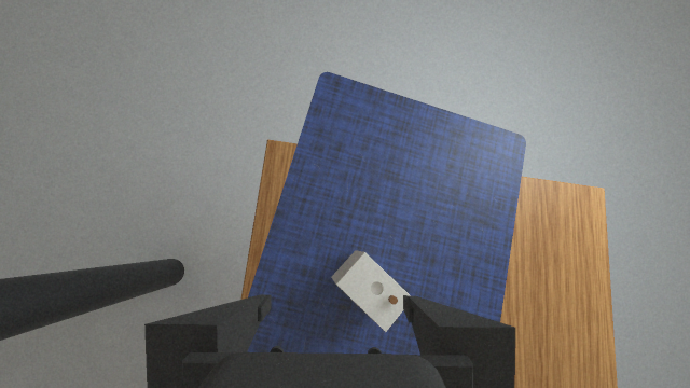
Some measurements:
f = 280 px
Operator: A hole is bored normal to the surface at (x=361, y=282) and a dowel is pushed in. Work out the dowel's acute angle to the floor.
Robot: approximately 90 degrees
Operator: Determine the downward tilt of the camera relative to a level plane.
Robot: approximately 78 degrees
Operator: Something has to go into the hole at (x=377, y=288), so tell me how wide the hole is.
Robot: approximately 0.6 inches
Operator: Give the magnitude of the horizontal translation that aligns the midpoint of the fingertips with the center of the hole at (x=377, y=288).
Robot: approximately 2.4 inches
